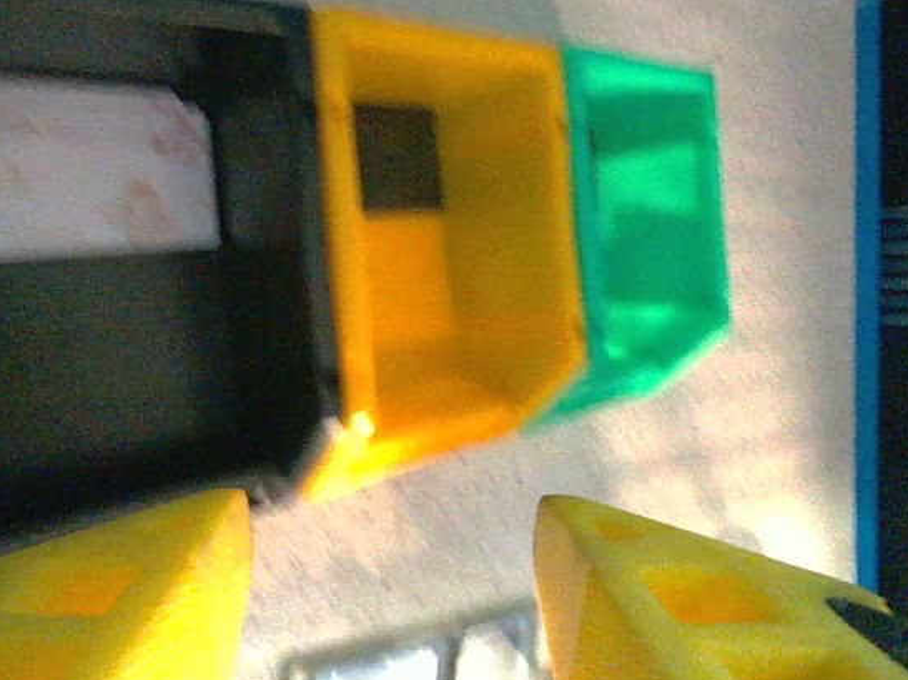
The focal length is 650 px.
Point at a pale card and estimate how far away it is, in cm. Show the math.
Position in the image: (65, 167)
Edges: (59, 79), (67, 258)
Size in pixels = sqrt((67 - 59)^2 + (258 - 79)^2) = 179 px
True size: about 6.5 cm
Distance = focal length * true size / size in pixels = 650 * 6.5 / 179 = 23.6 cm
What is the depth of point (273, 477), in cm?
23.9
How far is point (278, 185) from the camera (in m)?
0.22
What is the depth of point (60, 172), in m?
0.23
